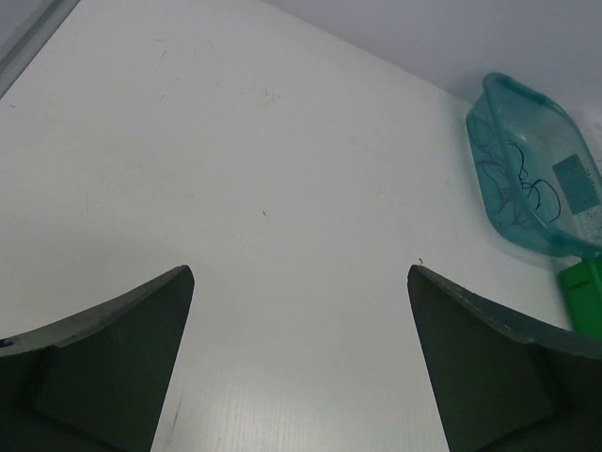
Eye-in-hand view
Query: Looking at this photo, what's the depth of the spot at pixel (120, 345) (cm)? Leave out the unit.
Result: 9.2
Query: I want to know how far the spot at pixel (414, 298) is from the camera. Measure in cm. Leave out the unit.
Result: 14.4
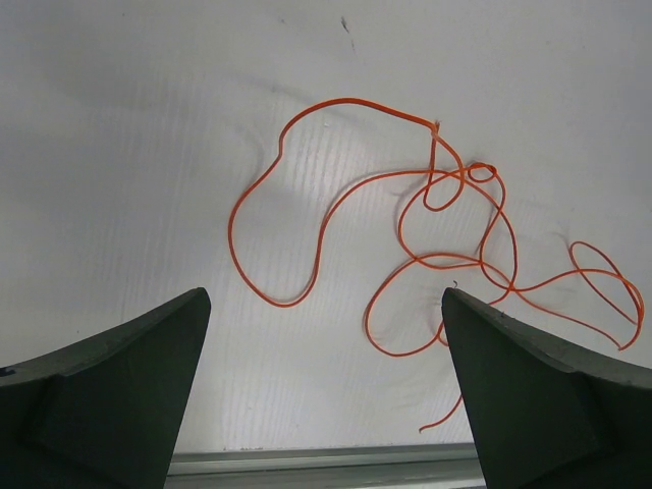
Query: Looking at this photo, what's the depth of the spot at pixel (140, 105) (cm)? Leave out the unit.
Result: 18.9
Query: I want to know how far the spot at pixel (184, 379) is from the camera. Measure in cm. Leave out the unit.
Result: 12.5
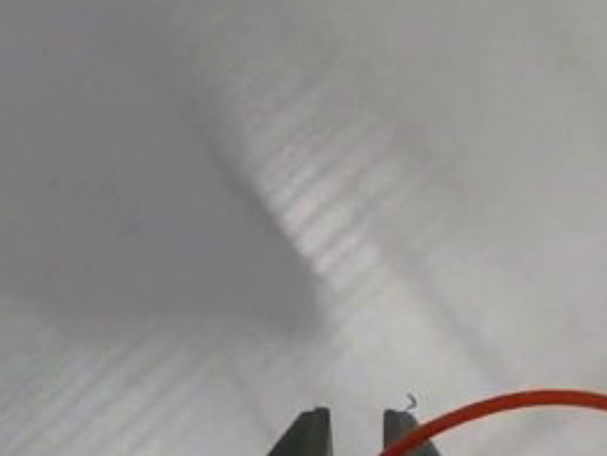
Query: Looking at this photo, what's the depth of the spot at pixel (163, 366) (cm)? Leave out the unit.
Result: 16.1
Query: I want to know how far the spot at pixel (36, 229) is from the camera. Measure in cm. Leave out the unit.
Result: 14.9
